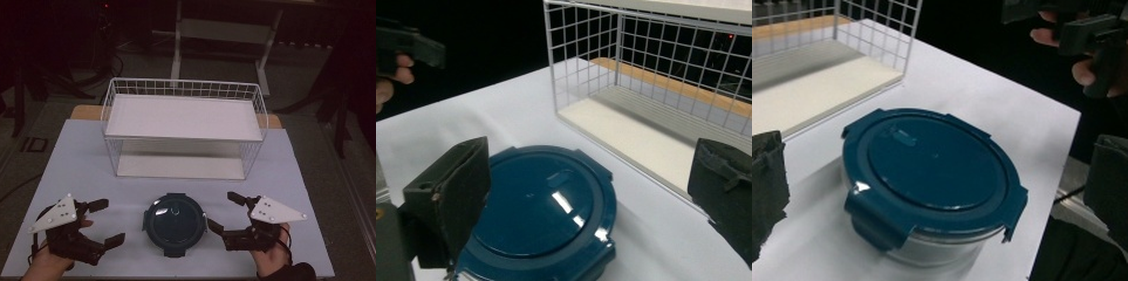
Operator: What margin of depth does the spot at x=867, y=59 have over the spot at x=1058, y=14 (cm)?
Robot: 18.4 cm
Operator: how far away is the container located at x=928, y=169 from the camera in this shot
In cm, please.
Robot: 23.7 cm
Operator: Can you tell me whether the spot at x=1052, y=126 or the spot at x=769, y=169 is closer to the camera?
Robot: The spot at x=769, y=169
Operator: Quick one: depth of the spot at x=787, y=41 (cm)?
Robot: 47.7 cm
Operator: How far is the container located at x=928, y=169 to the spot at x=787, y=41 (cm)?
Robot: 38.9 cm
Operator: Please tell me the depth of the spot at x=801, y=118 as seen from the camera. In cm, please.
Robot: 32.9 cm
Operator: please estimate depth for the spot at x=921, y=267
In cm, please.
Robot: 24.6 cm
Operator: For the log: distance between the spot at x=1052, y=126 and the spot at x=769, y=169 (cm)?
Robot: 48.8 cm
